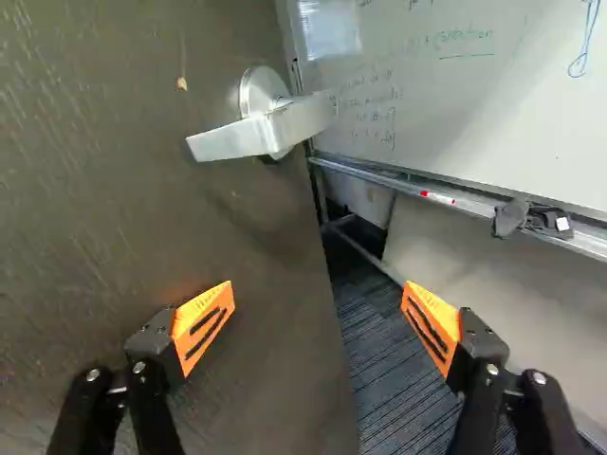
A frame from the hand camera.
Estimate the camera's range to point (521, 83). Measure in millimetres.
It's about 468 millimetres away.
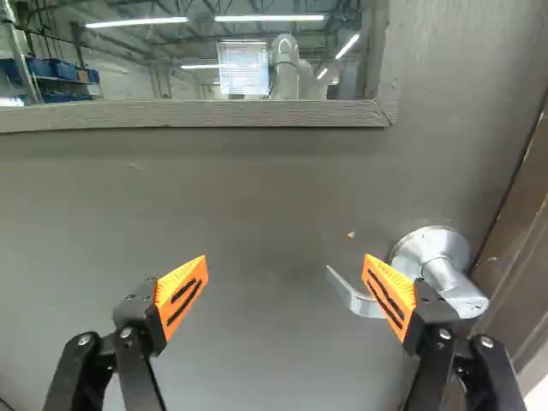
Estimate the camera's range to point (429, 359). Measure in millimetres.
It's about 91 millimetres away.
